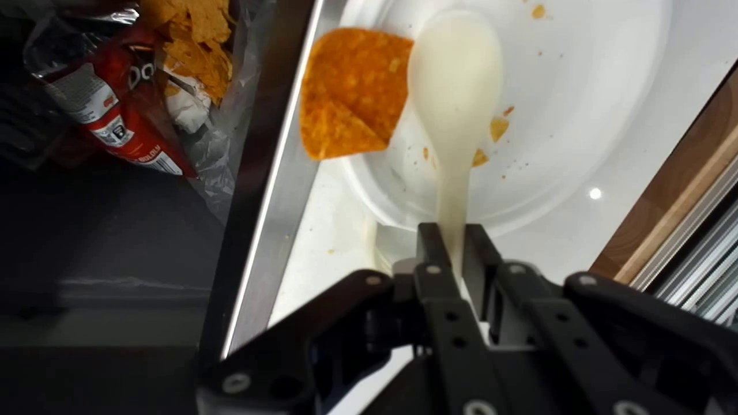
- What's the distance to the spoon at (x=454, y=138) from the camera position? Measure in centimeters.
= 16.8
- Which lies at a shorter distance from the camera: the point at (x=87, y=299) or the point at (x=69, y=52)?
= point at (x=69, y=52)
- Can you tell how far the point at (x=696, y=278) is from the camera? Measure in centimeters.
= 36.0
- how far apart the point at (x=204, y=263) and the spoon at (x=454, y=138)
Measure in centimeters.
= 34.6
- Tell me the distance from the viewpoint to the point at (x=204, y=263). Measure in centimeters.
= 43.4
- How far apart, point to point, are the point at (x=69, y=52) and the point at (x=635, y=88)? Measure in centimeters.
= 38.8
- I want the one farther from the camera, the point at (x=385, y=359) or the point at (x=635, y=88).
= point at (x=635, y=88)
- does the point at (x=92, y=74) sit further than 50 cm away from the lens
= Nope.
